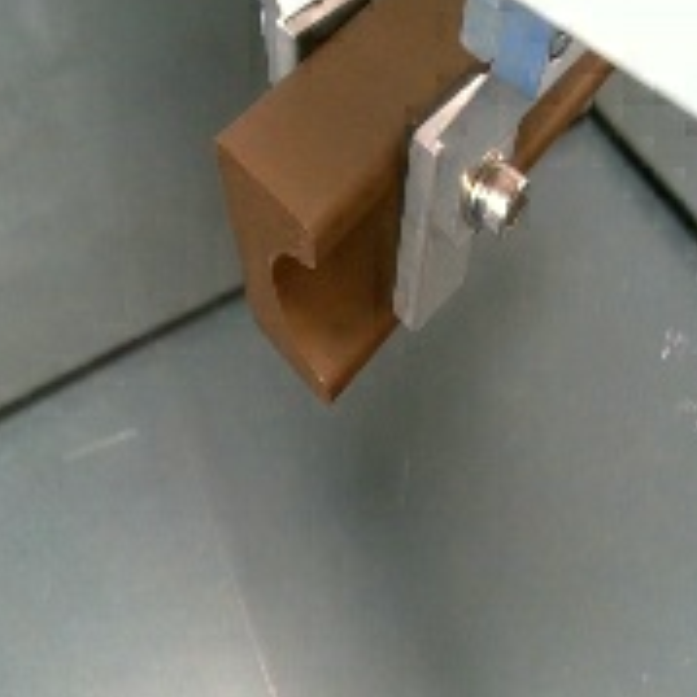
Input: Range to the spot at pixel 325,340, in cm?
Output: approximately 14.8 centimeters
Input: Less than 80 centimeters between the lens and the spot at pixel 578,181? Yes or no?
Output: yes
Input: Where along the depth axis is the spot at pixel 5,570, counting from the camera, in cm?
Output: approximately 22.2 centimeters
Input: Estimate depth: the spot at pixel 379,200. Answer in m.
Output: approximately 0.124 meters
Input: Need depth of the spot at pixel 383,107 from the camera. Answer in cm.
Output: approximately 12.6 centimeters
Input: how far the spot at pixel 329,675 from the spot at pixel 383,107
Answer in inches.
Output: approximately 5.9 inches
